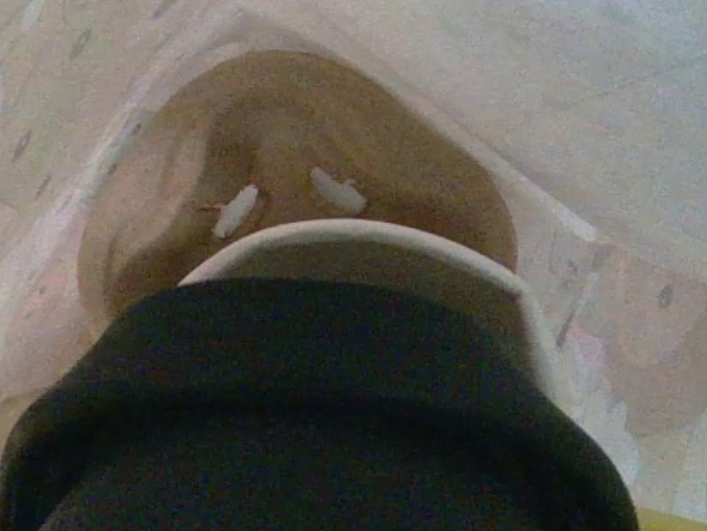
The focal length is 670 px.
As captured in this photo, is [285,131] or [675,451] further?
[675,451]

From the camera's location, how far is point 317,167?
0.223 metres

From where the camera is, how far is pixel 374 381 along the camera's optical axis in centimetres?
6.9

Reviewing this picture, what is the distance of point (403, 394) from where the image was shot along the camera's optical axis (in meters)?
0.068

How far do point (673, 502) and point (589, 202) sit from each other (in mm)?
120

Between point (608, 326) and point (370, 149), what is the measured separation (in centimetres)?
10.3

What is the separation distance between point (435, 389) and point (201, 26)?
17.1cm

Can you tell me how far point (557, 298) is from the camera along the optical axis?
236 mm

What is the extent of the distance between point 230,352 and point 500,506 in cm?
3.1

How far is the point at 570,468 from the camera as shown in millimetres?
72

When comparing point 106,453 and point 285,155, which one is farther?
point 285,155

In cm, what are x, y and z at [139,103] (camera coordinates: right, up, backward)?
(-6.9, 5.2, -21.2)

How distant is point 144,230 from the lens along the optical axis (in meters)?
0.220

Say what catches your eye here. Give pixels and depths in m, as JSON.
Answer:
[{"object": "takeout coffee", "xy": [319, 437], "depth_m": 0.065}]

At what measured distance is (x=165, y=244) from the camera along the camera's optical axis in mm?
221

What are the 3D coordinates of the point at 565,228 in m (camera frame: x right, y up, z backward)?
(0.070, 0.012, -0.231)

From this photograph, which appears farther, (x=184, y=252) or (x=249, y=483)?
(x=184, y=252)

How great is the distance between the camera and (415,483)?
63 mm
